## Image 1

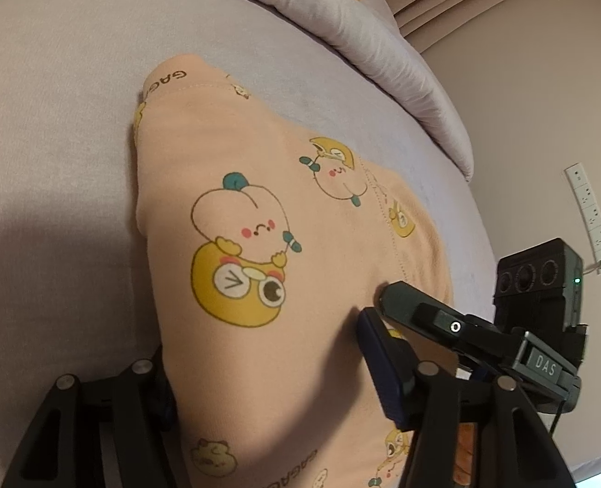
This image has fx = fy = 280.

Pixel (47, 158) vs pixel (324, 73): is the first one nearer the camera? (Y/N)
Y.

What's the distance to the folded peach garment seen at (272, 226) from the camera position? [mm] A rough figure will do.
~96 mm.

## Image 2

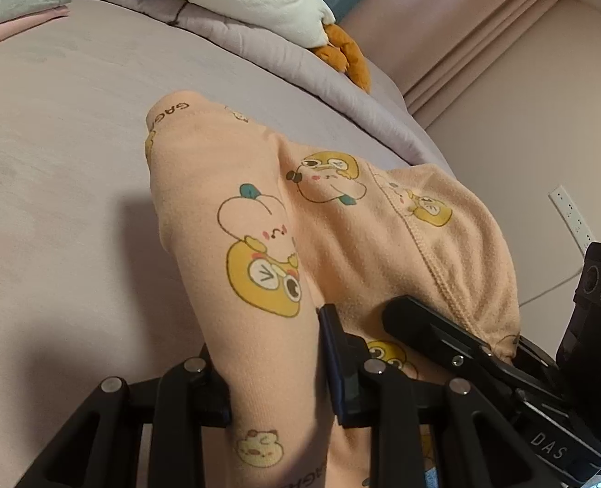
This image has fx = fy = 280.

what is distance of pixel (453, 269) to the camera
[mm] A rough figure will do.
~122 mm.

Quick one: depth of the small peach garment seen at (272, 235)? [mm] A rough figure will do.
~107 mm.

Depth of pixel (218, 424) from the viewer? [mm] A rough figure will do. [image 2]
~68 mm.

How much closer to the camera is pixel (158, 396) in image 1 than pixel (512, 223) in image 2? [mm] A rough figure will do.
1090 mm.

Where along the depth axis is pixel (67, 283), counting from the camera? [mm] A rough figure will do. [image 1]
~71 mm.

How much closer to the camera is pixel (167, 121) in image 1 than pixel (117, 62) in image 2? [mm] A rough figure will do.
167 mm.

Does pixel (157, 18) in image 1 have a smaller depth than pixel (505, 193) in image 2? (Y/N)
Y.

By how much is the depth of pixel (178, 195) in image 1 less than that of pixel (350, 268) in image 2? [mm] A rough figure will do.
54 mm.

